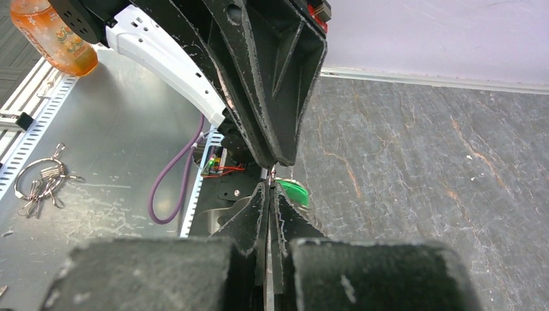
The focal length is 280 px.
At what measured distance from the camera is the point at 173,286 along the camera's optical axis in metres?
0.03

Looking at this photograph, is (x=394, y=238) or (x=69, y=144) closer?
(x=394, y=238)

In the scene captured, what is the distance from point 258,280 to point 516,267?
1.845 feet

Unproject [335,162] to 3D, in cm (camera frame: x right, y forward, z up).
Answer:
(11.9, 53.2, -1.1)

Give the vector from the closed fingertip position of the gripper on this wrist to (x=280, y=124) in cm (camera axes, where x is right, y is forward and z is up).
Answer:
(0.5, 0.1, 3.4)

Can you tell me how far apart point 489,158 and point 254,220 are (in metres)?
0.61

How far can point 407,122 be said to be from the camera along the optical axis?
22.75 inches

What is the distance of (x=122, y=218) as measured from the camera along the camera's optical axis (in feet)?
1.56

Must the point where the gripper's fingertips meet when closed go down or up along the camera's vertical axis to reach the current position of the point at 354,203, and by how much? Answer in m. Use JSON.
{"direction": "down", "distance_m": 0.065}

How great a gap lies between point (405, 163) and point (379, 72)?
252mm

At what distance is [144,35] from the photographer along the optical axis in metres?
0.37

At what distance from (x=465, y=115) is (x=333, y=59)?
0.32 meters

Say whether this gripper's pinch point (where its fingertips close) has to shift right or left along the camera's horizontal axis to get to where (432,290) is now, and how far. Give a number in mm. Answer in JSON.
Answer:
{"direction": "right", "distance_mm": 19}

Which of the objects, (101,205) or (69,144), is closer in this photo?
(101,205)

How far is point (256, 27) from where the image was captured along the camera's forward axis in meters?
0.15

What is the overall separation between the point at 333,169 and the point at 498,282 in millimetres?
303

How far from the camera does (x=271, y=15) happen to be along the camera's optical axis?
0.15 m

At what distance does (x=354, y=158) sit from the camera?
21.11 inches

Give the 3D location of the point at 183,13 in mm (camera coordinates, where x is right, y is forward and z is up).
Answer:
(-46, 142, 73)

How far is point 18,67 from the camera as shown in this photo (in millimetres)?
1764

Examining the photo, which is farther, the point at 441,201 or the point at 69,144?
the point at 69,144

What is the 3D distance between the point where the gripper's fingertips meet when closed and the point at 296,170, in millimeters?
378

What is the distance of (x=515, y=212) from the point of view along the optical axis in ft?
1.57

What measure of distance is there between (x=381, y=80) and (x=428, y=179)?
0.26 metres

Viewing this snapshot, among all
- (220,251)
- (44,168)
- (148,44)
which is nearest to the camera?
(220,251)

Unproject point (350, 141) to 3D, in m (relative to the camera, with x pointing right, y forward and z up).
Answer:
(0.154, 0.555, 0.030)

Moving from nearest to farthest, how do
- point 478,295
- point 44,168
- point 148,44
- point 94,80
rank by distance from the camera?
point 148,44, point 478,295, point 44,168, point 94,80
